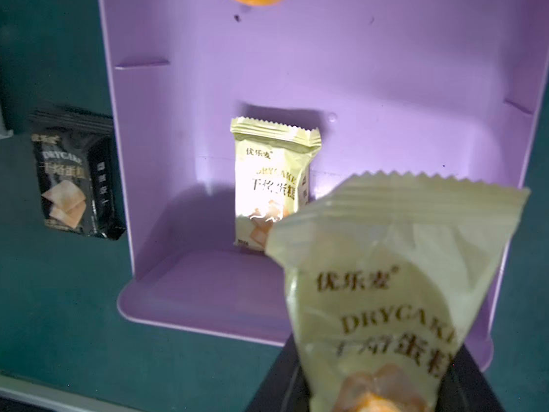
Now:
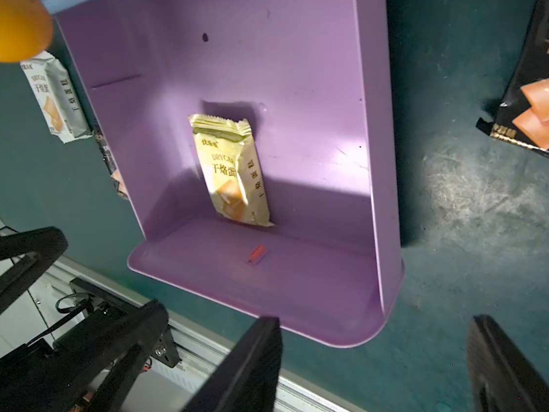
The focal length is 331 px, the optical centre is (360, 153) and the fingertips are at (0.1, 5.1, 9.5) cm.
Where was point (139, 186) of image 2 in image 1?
[141, 201]
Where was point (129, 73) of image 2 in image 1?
[157, 57]
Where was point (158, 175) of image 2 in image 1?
[161, 192]
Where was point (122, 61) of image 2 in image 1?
[151, 41]
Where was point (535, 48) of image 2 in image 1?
out of view
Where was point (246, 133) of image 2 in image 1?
[314, 144]
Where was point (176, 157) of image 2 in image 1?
[182, 172]
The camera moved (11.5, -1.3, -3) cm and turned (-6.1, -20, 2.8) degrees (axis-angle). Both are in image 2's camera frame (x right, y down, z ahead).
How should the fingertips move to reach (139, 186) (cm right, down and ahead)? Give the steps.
In image 1: (141, 201)
Lens distortion: small
With the camera's turn undone = (141, 201) rotated by (6.1, 20, -2.8) degrees = (283, 167)
Parallax in x = 283 - 139 = 144 px
Pixels from centre = 283 - 360 = -77 px
Depth = (focal length * move right - pixels from centre * move ahead) / parallax = (331 * 11.5 - (-77) * (-3)) / 144 = (3806.5 - 231) / 144 = 3575.5 / 144 = 24.8 cm
Right of the camera ≈ -16.6 cm
Down from the camera ≈ 2.3 cm
Offset = (right, down, depth) - fingertips = (-16.6, 2.3, 24.8) - (0.1, 5.1, 9.5) = (-16.7, -2.8, 15.3) cm
Between the fingers? no
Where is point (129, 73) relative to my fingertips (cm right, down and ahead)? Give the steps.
In image 1: (157, 57)
Lens distortion: small
With the camera's turn undone = (157, 57) rotated by (6.1, 20, -2.8) degrees = (284, 40)
Parallax in x = 284 - 129 = 155 px
Pixels from centre = 284 - 360 = -76 px
Depth = (focal length * move right - pixels from centre * move ahead) / parallax = (331 * 11.5 - (-76) * (-3)) / 155 = (3806.5 - 228) / 155 = 3578.5 / 155 = 23.1 cm
Right of the camera ≈ -16.2 cm
Down from the camera ≈ -5.2 cm
Offset = (right, down, depth) - fingertips = (-16.2, -5.2, 23.1) - (0.1, 5.1, 9.5) = (-16.3, -10.3, 13.6) cm
Between the fingers? no
